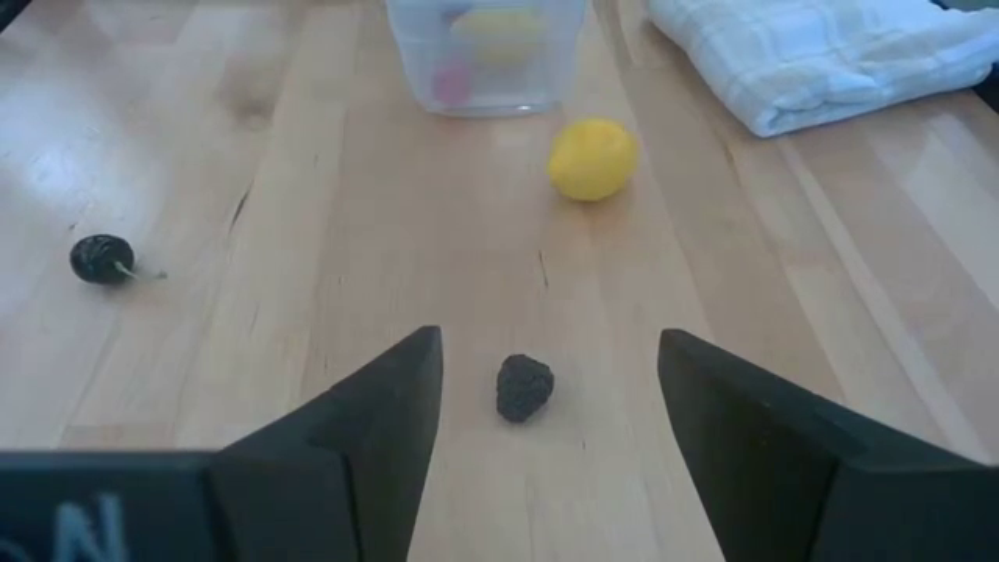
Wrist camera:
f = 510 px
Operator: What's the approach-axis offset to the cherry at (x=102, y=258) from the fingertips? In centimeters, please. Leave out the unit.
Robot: 13.3
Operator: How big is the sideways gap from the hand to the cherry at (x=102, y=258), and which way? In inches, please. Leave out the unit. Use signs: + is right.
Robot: -7.9
